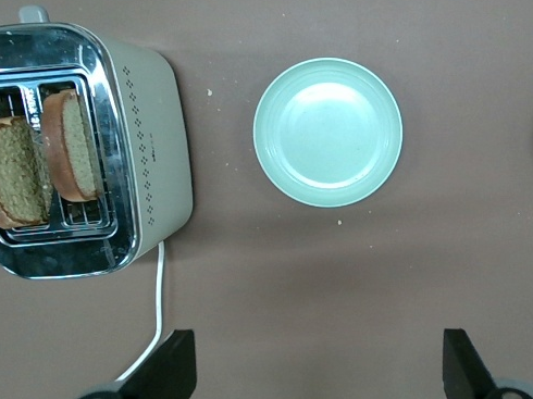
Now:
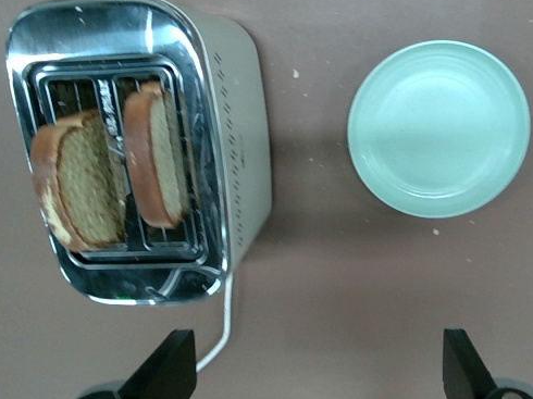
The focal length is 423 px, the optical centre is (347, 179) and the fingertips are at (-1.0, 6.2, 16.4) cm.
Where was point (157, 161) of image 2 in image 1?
[69, 144]
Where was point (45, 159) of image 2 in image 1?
out of view
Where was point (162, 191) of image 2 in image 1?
[74, 169]
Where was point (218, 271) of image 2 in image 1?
[128, 243]
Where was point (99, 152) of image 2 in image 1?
[26, 147]
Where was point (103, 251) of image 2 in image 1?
[28, 231]
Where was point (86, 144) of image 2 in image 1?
[14, 139]
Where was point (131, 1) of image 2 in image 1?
[51, 26]
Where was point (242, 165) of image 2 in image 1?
[152, 158]
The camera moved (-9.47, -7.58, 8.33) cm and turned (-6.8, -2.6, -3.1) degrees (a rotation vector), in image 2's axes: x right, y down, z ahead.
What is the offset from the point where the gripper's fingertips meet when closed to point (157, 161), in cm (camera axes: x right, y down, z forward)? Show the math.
Same point in image 1: (69, 144)
Lens distortion: small
With the camera's turn undone = (69, 144) rotated by (6.8, 2.6, 3.1) degrees = (94, 80)
Shift in y = 80 - 161 = -81 px
Pixels from centre = 80 - 179 = -99 px
Depth = (focal length * move down - pixels from centre * move ahead) / shift = (423 * (-7.58) - (-99) * 8.33) / (-81) = (-3206.34 - (-824.67)) / (-81) = -2381.67 / (-81) = 29.4 cm
Right of the camera = (x - centre x) * depth / focal length = (157 - 347) * 29.4 / 423 = -13.2 cm
Down from the camera = (y - centre y) * depth / focal length = (161 - 179) * 29.4 / 423 = -1.3 cm
Offset = (right, down, depth) - fingertips = (-13.2, -1.3, 29.4) - (-1.0, 6.2, 16.4) = (-12.2, -7.5, 13.0) cm
Is that point where the fingertips would close? no
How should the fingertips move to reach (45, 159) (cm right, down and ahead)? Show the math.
Same point in image 1: out of view, so can't triangulate
Depth: about 29.0 cm
Right of the camera: about -21.0 cm
Down from the camera: about -1.4 cm
Offset = (right, down, depth) - fingertips = (-21.0, -1.4, 29.0) - (-1.0, 6.2, 16.4) = (-20.0, -7.6, 12.6) cm
Is that point where the fingertips would close? no
